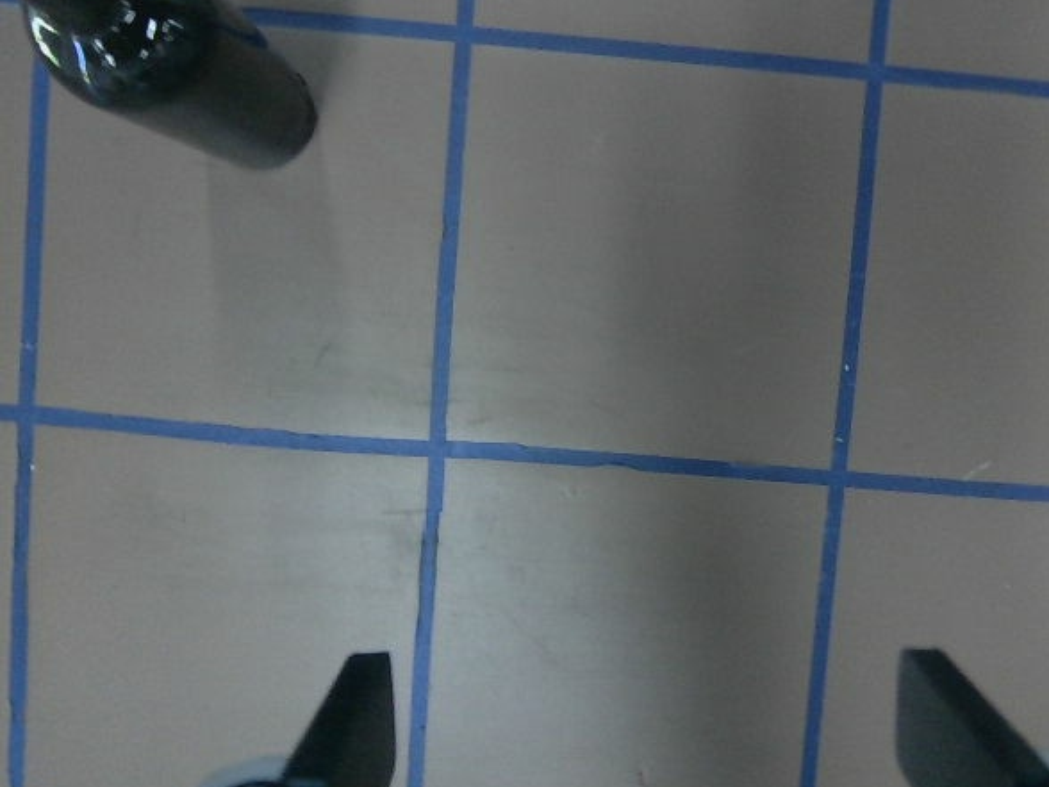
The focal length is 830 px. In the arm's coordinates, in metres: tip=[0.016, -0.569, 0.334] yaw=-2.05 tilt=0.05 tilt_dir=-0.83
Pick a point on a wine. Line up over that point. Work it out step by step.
Wine: at (168, 50)
Going straight down, the gripper lands at: (587, 439)
Error right in the picture ≈ -0.164 m
Error up in the picture ≈ 0.175 m
Picture right, in the arm's axes = (cos(yaw), sin(yaw)) = (cos(-2.05), sin(-2.05)) = (-0.461, -0.887)
Picture up, in the arm's axes = (-sin(yaw), cos(yaw)) = (0.887, -0.461)
Move = error right * picture right + error up * picture up = -0.164 * (-0.461, -0.887) + 0.175 * (0.887, -0.461) = (0.231, 0.065) m
Target = tip + move = (0.016, -0.569) + (0.231, 0.065) = (0.247, -0.504) m
Distance to move = sqrt(0.231^2 + 0.065^2) = 0.240 m
Lined up before moving (within 0.02 m)? 0.240 >= 0.02, so no
